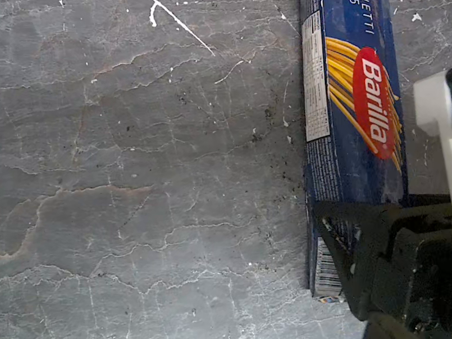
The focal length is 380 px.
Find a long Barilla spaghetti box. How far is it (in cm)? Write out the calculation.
Pixel: (355, 157)
Endpoints: (305, 123), (401, 120)
Size in the image = √((401 − 305)² + (123 − 120)²) = 96 px
Actual size ≈ 7.2 cm
Distance = focal length × actual size / size in the image = 380 × 7.2 / 96 = 28.5 cm
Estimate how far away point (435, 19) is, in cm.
36.9
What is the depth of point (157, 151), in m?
0.289
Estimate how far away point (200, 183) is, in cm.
28.9
